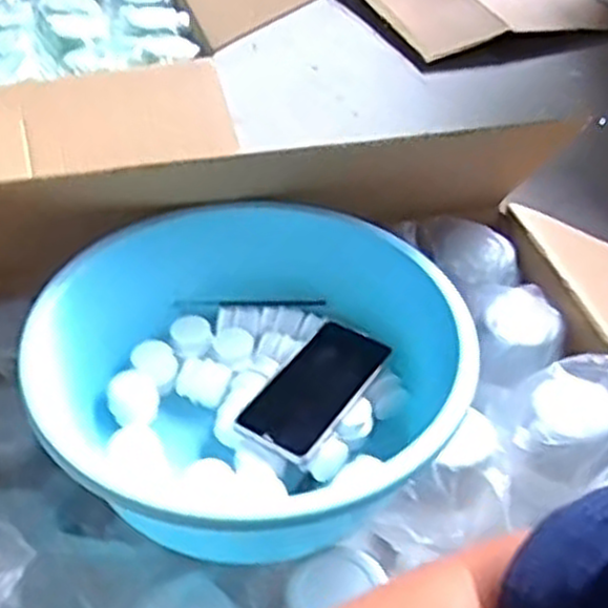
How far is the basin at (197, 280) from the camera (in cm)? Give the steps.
Edge pixels: (16, 381), (477, 381)
True span: about 40.8 cm
Apparent span = 477 - 16 = 461 px
Focal length: about 840 px
Depth = focal length * true span / apparent span = 840 * 40.8 / 461 = 74.3 cm
